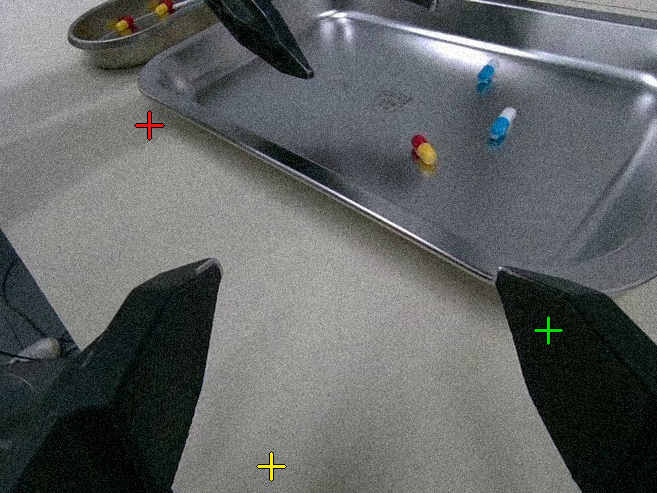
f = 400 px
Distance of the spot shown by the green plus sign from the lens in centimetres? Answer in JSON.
{"result_cm": 7.9}
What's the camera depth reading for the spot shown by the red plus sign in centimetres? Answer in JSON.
{"result_cm": 26.8}
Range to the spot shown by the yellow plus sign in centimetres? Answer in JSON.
{"result_cm": 12.2}
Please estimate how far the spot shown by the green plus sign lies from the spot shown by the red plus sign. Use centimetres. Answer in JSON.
{"result_cm": 27.1}
